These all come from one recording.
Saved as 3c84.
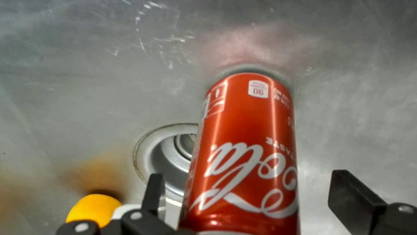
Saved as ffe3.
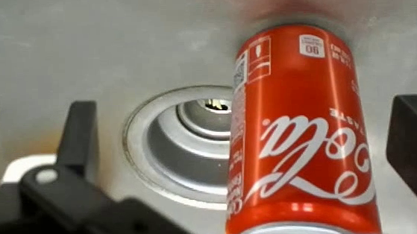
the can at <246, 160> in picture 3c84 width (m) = 0.052
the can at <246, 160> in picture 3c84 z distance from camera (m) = 0.139
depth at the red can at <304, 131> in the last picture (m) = 0.209
